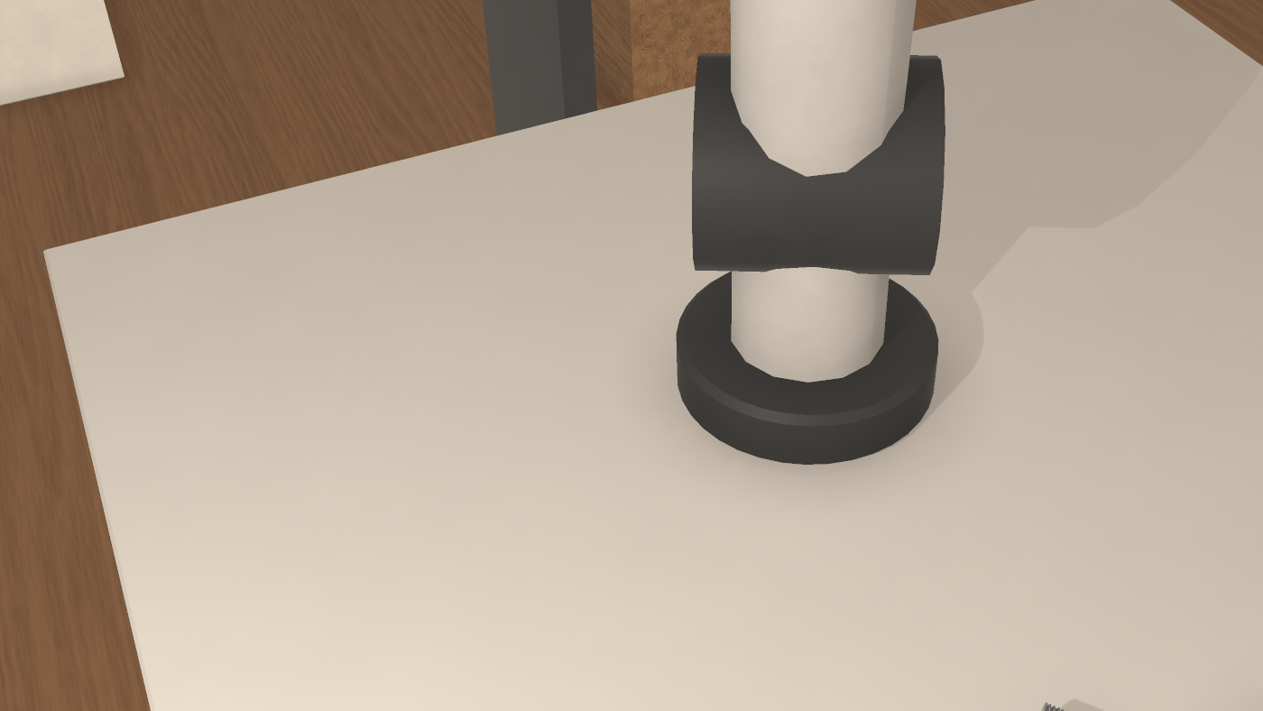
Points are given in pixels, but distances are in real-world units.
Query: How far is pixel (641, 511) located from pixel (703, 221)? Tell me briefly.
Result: It's about 15.6cm.
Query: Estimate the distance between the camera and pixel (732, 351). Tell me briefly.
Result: The depth is 86.2cm.
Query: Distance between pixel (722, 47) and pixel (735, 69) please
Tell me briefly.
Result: About 183.8cm.
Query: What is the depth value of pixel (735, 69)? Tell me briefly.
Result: The camera is 74.1cm from pixel (735, 69).
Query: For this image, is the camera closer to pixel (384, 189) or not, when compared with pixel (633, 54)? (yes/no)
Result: Yes
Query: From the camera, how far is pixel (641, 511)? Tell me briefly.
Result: Close to 82.5cm.
